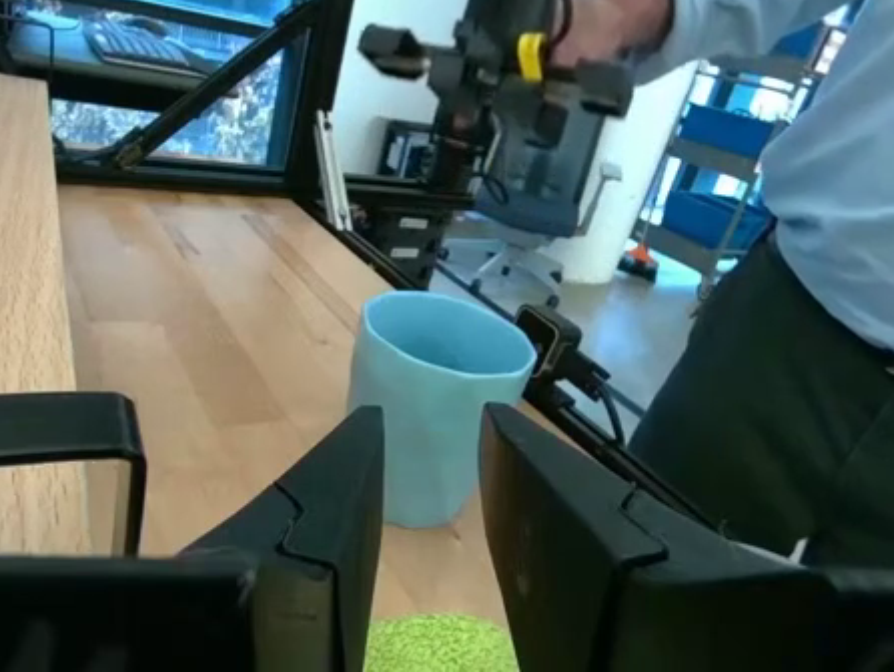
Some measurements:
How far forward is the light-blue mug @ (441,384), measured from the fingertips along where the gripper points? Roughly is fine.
About 7 inches.
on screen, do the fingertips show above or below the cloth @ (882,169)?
In the image, the fingertips are below the cloth @ (882,169).
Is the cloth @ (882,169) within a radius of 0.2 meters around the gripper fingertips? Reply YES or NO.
NO.
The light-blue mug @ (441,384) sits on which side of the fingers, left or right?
Right.
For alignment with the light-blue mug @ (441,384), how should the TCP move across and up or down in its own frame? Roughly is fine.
Right by 1 inch, then down by 3 inches.
